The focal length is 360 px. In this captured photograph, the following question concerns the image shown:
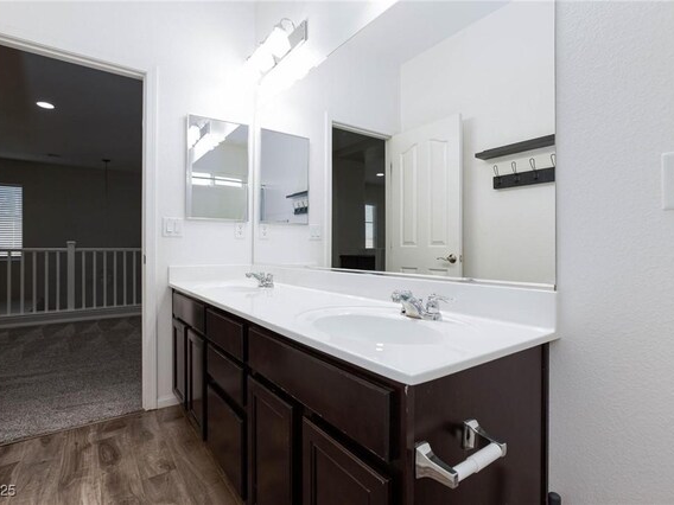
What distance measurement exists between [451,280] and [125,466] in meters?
1.62

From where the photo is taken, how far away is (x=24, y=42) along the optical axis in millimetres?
1802

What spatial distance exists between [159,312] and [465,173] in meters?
1.91

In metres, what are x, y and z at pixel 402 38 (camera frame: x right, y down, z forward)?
(0.26, -0.85, 1.45)

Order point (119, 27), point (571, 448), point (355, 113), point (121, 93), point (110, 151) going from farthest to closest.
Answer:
1. point (110, 151)
2. point (121, 93)
3. point (119, 27)
4. point (355, 113)
5. point (571, 448)

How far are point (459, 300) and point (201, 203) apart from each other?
69.7 inches

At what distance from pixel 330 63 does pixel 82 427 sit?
236 cm

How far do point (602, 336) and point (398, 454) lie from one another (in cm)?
60

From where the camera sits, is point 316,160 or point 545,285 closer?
point 545,285

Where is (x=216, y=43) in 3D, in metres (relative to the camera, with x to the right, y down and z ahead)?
(-0.80, -1.38, 2.37)

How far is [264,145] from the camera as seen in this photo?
2.44 metres

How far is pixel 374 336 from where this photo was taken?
1211 millimetres

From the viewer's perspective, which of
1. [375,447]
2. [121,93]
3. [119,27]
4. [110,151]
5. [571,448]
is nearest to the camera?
[375,447]

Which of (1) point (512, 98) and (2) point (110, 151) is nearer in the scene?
(1) point (512, 98)

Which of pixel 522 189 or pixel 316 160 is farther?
pixel 316 160

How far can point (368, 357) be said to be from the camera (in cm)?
70

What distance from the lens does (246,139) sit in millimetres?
2499

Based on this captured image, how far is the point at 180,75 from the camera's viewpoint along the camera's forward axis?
224 centimetres

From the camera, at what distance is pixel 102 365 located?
288 centimetres

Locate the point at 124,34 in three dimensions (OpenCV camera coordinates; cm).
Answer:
(-123, -126, 206)

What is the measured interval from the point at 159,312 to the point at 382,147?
5.44ft

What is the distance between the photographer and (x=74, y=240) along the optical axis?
669cm

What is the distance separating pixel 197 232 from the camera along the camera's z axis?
2309 mm
